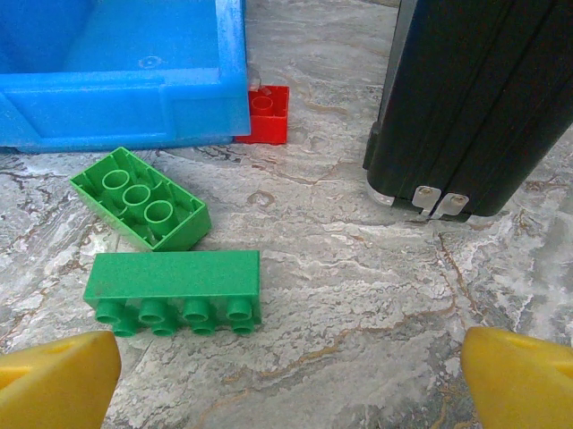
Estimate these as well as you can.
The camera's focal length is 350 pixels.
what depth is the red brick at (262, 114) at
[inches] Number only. 8.1
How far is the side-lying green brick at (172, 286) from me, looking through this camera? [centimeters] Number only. 12.7
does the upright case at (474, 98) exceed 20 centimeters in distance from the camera nope
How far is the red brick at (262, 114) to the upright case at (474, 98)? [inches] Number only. 4.7
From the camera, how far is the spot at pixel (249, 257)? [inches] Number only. 5.3
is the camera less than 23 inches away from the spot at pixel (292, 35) yep
